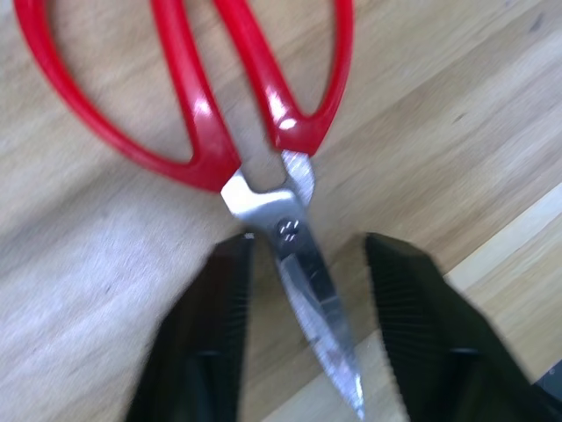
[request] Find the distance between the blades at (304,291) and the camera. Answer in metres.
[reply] 0.102 m
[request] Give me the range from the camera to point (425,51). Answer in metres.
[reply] 0.109 m
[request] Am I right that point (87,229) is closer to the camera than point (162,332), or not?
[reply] Nope
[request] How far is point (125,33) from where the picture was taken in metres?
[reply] 0.093 m
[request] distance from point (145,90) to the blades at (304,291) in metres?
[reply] 0.072 m
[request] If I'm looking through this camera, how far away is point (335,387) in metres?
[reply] 0.109 m
